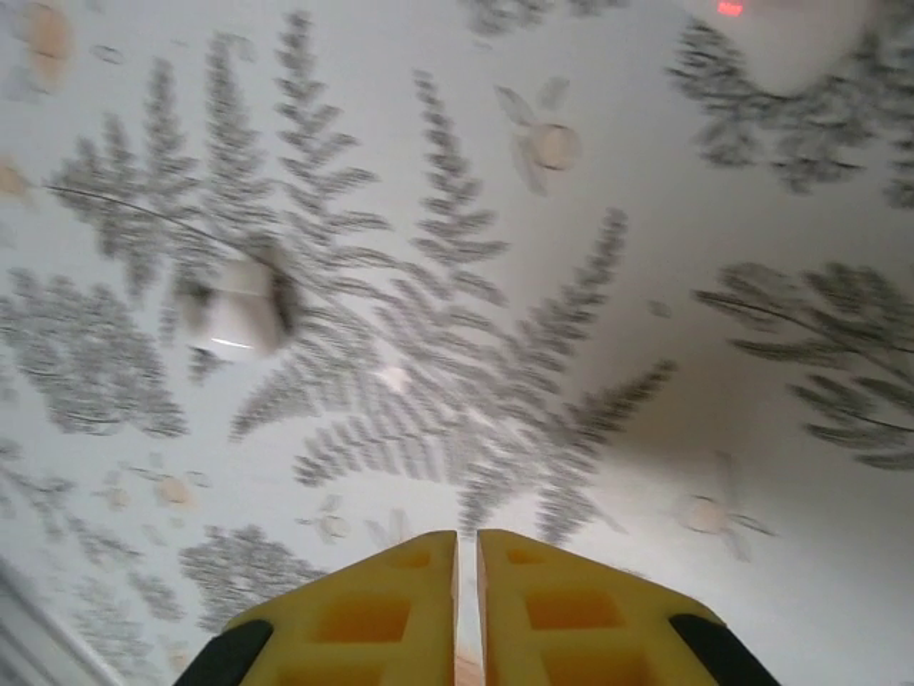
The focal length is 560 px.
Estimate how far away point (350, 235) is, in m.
0.116
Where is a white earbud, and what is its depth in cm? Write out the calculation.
Location: (239, 327)
Edge pixels: (222, 272), (239, 361)
Span in the image = sqrt((239 - 222)^2 + (361 - 272)^2) = 91 px
True span ≈ 2.1 cm
Depth = focal length * true span / span in the image = 560 * 2.1 / 91 = 12.9 cm
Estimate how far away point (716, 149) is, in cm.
8.7
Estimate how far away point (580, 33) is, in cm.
9.0
